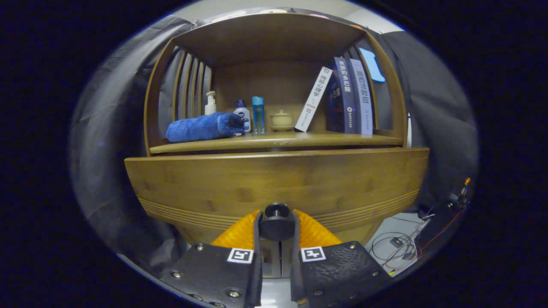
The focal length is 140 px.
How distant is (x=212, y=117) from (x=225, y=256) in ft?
0.89

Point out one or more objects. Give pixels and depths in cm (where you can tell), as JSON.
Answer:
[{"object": "countertop", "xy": [282, 139], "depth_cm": 20.2}, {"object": "drawer", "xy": [274, 184]}]

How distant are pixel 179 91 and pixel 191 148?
0.823 ft

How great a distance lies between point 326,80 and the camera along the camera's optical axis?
0.33 m

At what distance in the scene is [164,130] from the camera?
51.0cm

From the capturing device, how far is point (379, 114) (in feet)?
1.88

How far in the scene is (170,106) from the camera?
49.8cm

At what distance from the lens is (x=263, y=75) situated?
48.1 cm

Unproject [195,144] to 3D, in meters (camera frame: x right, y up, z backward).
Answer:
(-0.139, 0.030, -0.209)

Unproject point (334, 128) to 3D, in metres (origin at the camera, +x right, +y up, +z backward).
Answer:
(0.180, 0.114, -0.404)

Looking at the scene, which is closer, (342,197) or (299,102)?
(342,197)

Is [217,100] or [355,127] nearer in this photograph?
[355,127]

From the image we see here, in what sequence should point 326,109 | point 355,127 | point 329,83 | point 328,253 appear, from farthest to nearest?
point 326,109, point 329,83, point 355,127, point 328,253

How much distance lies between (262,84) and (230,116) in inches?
13.00

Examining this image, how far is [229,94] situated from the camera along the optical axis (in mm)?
501

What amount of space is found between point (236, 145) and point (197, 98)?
35.5 cm

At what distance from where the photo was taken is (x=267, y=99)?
51.0 centimetres

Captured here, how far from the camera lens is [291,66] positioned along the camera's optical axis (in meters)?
0.47
